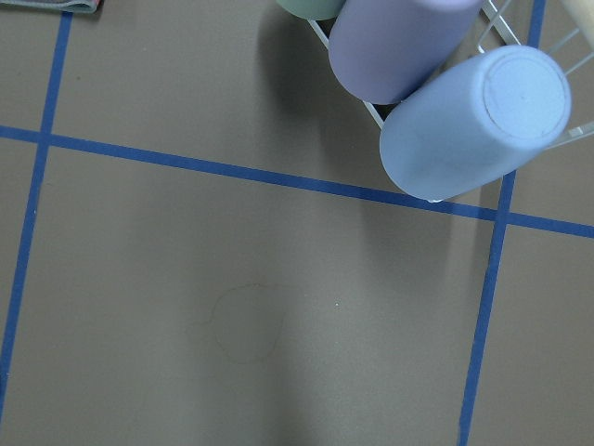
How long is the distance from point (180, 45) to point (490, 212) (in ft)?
0.992

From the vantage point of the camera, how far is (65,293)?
0.374 metres

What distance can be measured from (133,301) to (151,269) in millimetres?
32

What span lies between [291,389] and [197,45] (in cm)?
30.8

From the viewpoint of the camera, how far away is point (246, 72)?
1.201 feet

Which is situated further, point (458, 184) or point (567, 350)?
point (567, 350)

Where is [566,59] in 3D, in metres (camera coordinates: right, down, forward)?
(0.231, -0.140, 0.366)

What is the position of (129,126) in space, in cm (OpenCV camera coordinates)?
(-14.5, -8.2, 36.9)

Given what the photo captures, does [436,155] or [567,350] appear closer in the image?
[436,155]

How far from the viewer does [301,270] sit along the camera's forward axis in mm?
369

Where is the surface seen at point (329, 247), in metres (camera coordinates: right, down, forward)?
(0.028, 0.022, 0.368)

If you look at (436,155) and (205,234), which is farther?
(205,234)

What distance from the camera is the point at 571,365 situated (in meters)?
0.365

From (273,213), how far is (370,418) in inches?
7.78

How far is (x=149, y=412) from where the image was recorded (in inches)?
14.83

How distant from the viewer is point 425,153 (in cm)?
24.4

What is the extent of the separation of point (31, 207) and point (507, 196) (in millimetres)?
413

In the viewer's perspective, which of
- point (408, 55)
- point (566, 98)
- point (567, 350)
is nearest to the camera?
point (566, 98)

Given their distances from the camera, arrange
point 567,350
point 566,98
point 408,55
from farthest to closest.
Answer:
point 567,350
point 408,55
point 566,98

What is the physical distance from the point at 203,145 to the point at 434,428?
1.039 feet

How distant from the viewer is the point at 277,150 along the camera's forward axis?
36.7 centimetres

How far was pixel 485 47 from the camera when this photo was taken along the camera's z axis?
1.209 feet

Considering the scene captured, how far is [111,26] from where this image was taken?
36.8 cm
